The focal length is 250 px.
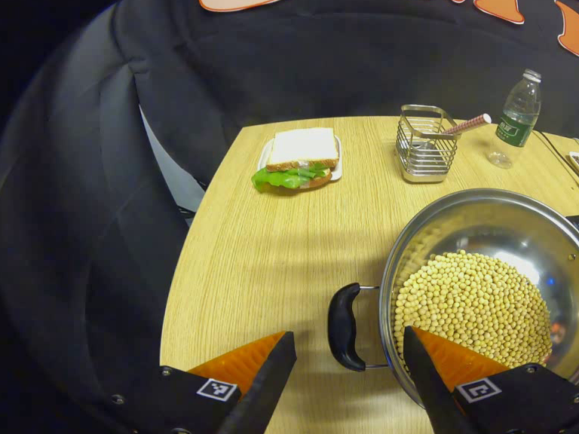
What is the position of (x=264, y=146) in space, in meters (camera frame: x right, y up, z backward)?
(-0.057, 0.163, -0.479)

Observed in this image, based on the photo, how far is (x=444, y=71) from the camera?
368mm

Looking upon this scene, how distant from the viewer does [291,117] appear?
1.990 ft

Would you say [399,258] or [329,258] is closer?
[399,258]

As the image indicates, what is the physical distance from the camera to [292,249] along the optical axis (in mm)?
304

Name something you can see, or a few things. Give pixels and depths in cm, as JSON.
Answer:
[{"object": "white plate", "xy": [338, 172], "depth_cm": 37.3}]

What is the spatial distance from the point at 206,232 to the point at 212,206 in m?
0.06

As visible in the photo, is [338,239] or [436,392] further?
[338,239]

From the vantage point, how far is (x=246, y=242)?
0.33 m

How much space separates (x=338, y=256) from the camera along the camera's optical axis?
282 millimetres

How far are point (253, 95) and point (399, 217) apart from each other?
51.7cm

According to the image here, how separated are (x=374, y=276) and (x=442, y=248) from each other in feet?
0.28

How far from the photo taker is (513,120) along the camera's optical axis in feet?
0.80

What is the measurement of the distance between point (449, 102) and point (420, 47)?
18.8 cm

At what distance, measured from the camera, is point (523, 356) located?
0.374ft

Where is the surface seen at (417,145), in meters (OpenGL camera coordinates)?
(0.184, 0.125, -0.306)

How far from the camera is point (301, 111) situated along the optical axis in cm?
58.2

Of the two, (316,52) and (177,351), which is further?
(316,52)
